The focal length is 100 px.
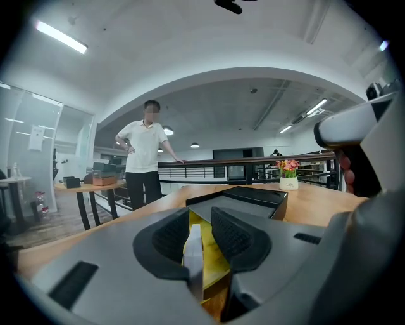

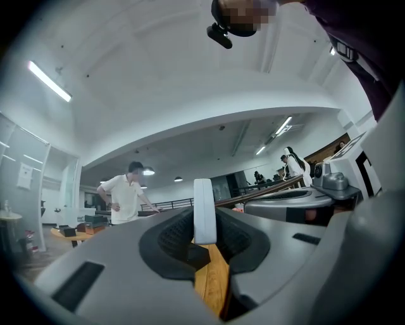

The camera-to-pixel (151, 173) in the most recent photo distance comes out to 3745mm.
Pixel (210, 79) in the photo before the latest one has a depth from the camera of 1274mm.
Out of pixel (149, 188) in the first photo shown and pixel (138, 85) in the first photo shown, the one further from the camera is pixel (138, 85) in the first photo shown.
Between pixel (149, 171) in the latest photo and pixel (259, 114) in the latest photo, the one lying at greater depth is pixel (149, 171) in the latest photo.
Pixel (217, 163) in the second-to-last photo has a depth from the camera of 1122mm.
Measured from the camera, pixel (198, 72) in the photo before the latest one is 1147mm away.
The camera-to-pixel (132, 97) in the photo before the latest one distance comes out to 1548mm.
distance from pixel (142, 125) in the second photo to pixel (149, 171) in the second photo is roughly 2419mm
